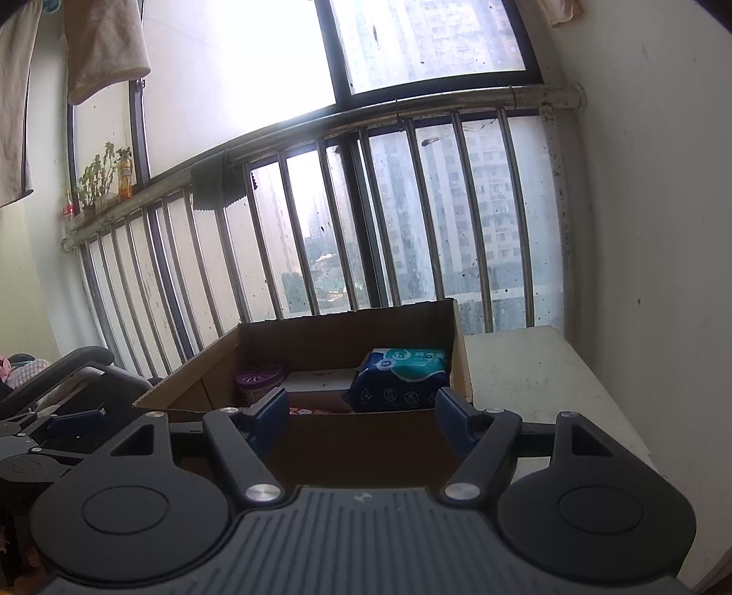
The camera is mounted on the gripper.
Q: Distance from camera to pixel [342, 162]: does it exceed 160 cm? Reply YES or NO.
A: NO
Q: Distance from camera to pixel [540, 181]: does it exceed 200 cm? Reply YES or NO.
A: NO
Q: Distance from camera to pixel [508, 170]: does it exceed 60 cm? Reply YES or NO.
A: YES
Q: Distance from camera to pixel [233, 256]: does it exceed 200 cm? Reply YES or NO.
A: NO
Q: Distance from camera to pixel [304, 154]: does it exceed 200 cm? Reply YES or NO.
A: NO
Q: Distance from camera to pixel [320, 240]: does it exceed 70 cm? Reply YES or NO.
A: YES
